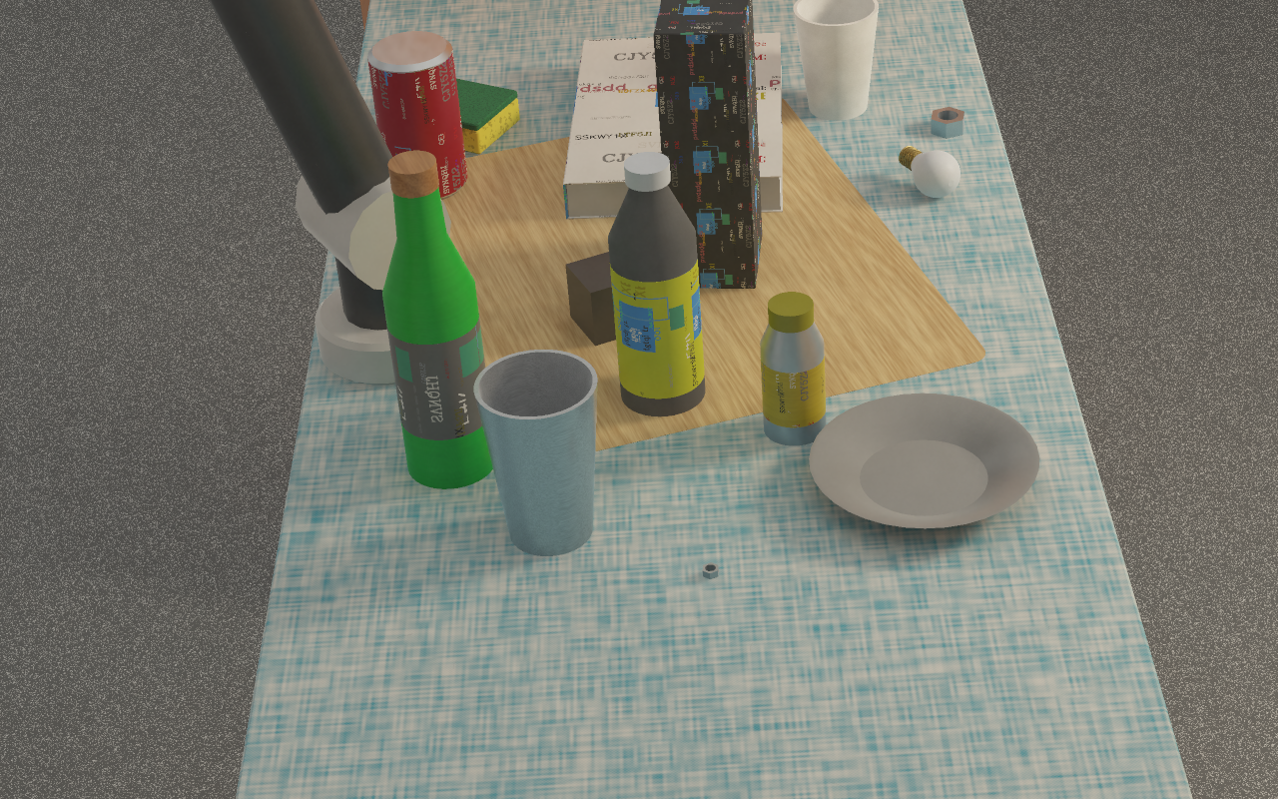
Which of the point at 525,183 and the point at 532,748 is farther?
the point at 525,183

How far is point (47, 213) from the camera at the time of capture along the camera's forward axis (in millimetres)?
3561

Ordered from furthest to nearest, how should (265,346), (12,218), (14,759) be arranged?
(12,218) → (265,346) → (14,759)

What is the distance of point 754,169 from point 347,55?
2.225 m

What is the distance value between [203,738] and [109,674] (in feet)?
0.537

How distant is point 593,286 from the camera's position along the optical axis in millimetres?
1749

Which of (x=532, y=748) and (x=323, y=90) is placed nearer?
(x=532, y=748)

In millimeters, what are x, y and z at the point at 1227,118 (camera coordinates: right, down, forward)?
(851, -407, 3566)

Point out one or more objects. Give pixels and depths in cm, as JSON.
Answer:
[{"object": "nut", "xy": [948, 122], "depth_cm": 197.9}, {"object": "bulb", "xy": [932, 171], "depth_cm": 188.5}]

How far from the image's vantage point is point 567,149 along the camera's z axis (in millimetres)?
2011

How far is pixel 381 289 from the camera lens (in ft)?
5.578

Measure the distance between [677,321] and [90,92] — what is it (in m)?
2.431

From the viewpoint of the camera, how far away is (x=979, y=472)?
1.607 metres

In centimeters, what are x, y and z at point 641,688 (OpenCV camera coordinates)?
(0.1, 17.1, 146.0)

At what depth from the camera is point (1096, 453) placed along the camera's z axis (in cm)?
291.8

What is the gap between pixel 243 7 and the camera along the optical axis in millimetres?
1564

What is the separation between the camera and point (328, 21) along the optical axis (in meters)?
4.026

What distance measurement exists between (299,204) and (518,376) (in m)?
0.262
